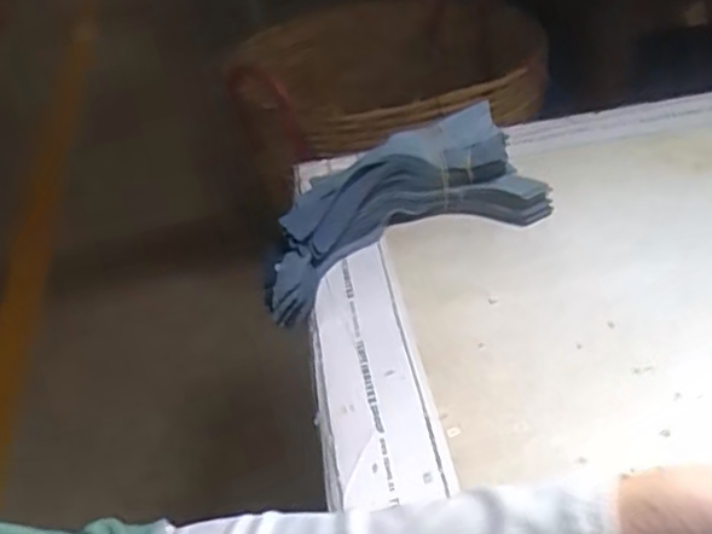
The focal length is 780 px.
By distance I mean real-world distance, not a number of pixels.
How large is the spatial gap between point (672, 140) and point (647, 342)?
289 millimetres

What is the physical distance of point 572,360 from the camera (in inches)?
19.77

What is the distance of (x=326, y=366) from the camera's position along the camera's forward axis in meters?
0.531

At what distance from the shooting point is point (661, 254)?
0.574m

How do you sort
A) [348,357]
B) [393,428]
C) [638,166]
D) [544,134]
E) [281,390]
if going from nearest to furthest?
[393,428]
[348,357]
[638,166]
[544,134]
[281,390]

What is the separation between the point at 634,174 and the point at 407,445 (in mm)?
364

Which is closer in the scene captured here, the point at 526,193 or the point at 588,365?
the point at 588,365

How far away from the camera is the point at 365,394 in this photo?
0.501 m

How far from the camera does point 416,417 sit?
47.2cm

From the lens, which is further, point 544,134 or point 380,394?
point 544,134

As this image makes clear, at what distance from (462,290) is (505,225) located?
88 mm

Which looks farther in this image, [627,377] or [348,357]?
[348,357]

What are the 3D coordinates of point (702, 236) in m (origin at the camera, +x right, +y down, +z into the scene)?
(0.269, -0.024, 0.590)

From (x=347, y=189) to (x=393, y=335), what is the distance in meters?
0.137

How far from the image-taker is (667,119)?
758mm

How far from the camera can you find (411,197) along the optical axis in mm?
643

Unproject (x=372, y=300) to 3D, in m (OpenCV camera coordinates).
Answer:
(0.013, 0.025, 0.580)

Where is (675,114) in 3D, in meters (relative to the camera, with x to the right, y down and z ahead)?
(0.320, -0.153, 0.768)

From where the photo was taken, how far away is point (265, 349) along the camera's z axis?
2.094 m

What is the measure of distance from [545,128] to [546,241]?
215 millimetres

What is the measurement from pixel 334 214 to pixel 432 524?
382mm

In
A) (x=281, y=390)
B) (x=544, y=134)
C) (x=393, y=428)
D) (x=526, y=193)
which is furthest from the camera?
(x=281, y=390)

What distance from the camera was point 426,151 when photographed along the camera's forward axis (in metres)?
0.628
